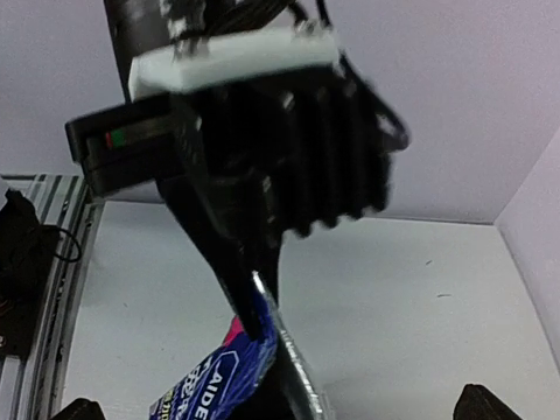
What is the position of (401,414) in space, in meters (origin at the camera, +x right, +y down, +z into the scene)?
(0.150, 0.249, 0.431)

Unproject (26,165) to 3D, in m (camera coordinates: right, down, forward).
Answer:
(-0.404, -0.075, 0.550)

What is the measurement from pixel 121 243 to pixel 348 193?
52.3 cm

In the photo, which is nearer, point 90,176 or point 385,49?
point 90,176

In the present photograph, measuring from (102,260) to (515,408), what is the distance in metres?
0.616

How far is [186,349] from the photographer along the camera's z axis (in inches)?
17.66

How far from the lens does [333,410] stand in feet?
1.396

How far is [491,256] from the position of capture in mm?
652

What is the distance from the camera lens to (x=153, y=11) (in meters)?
0.137

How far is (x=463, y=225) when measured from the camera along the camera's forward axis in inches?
27.20

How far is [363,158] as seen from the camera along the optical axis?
0.072 meters

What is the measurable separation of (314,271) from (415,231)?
0.212 meters

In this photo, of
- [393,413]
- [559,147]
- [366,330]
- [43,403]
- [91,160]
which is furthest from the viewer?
[559,147]

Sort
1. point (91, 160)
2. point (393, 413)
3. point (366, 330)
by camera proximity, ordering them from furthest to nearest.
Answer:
point (366, 330)
point (393, 413)
point (91, 160)

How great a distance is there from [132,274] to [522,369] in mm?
582

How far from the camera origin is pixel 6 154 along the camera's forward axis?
1.741 feet

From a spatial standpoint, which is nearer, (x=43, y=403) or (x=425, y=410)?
(x=43, y=403)

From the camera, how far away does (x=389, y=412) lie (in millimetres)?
431

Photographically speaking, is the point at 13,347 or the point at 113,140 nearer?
the point at 113,140

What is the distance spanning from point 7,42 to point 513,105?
0.730 m

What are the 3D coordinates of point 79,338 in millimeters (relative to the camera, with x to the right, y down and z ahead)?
(-242, 155, 427)

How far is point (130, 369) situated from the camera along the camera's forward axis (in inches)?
16.38

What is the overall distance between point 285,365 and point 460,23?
1.595 feet
